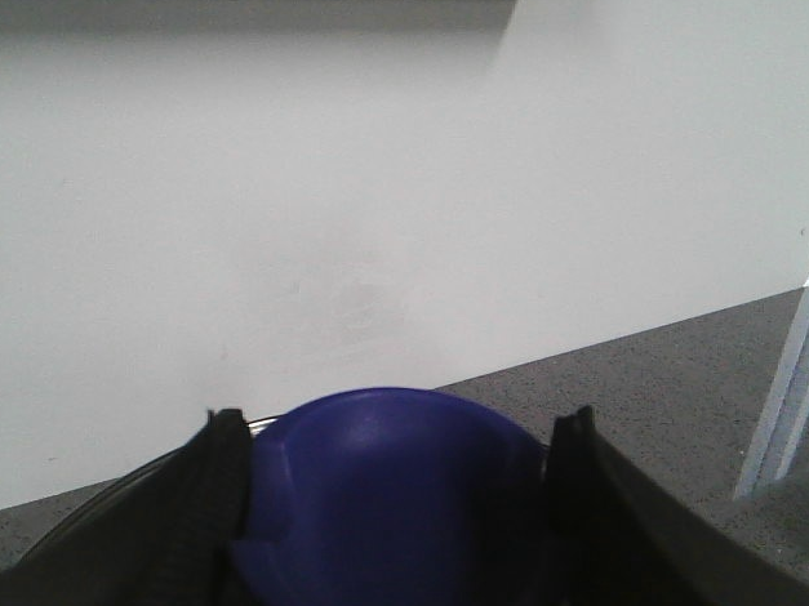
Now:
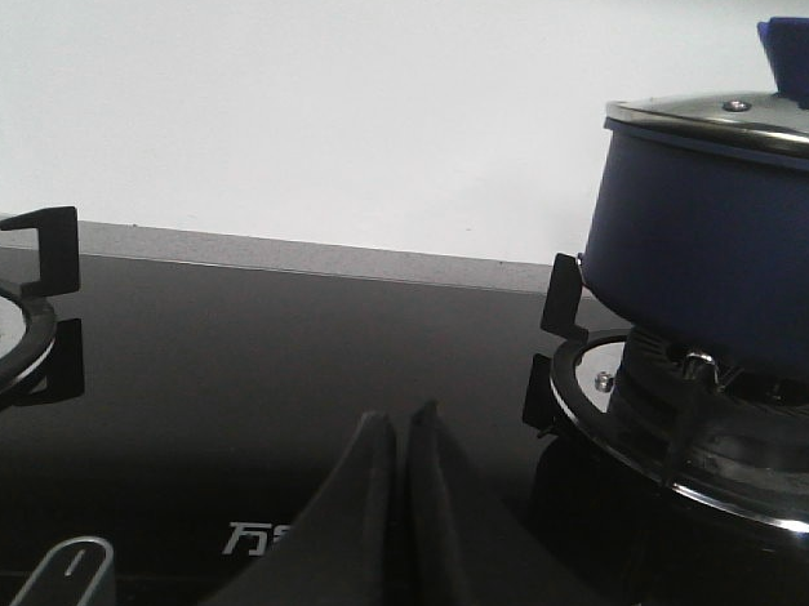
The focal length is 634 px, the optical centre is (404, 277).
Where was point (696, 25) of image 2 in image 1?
[308, 114]
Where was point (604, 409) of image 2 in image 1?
out of view
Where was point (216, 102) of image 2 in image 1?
out of view
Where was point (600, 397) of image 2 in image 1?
out of view
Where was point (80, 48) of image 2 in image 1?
out of view
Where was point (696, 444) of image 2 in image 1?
out of view
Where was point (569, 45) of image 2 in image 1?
[118, 180]
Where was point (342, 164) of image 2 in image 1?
out of view
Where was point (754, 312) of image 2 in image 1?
out of view
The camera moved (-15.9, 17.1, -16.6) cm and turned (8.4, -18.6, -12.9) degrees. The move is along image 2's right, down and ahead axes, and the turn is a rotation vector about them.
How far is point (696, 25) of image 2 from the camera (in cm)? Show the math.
Match in image 1: (308, 114)
Lens distortion: small
Corrected for the turn = (308, 114) rotated by (-8.4, 18.6, 12.9) degrees = (542, 215)
Parallax in y = 215 - 25 = 190 px
Pixels from centre = 215 - 277 = -62 px
Depth = (focal length * move down - pixels from centre * move ahead) / parallax = (634 * 17.1 - (-62) * (-16.6)) / 190 = (10841.4 - 1029.2) / 190 = 9812.2 / 190 = 51.6 cm
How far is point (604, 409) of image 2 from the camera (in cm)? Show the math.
Match in image 1: out of view, so can't triangulate
Estimated depth ~ 32.5 cm
